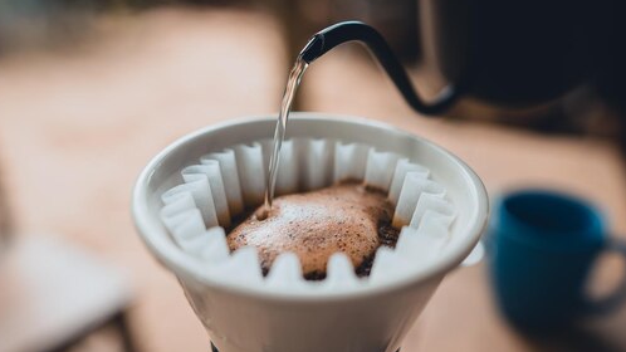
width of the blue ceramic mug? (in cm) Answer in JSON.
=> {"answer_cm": 8.1}
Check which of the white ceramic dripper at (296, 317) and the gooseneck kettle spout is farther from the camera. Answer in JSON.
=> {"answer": "gooseneck kettle spout"}
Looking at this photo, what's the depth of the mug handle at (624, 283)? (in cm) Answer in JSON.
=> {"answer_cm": 40.2}
